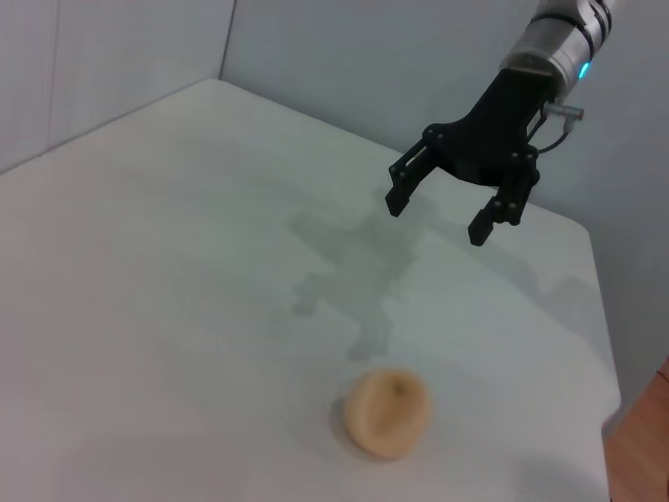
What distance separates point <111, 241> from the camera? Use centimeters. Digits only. 54
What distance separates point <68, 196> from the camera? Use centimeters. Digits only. 58
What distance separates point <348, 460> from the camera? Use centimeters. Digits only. 42
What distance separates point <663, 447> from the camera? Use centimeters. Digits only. 145
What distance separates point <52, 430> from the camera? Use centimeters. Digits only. 38
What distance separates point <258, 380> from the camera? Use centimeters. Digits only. 46
